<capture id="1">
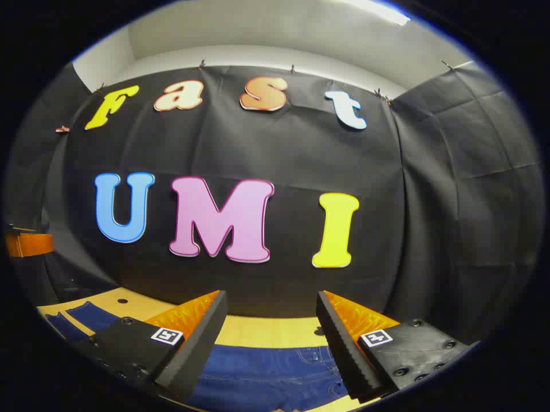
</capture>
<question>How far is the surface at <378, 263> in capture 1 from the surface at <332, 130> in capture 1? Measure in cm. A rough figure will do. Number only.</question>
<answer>65</answer>
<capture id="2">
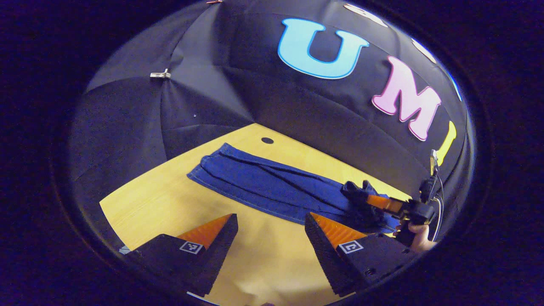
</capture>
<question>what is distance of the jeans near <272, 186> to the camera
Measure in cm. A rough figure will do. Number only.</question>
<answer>33</answer>
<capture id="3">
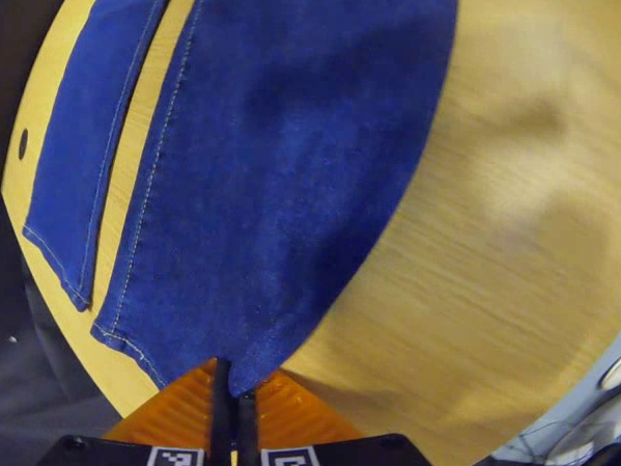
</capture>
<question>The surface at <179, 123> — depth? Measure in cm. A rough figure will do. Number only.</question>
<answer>17</answer>
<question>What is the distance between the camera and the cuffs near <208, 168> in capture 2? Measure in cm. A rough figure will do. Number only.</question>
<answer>31</answer>
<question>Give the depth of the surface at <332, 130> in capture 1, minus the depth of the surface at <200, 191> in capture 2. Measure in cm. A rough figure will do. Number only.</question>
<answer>40</answer>
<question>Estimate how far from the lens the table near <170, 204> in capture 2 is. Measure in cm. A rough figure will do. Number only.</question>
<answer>19</answer>
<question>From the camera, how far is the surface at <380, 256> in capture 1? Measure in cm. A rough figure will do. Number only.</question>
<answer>65</answer>
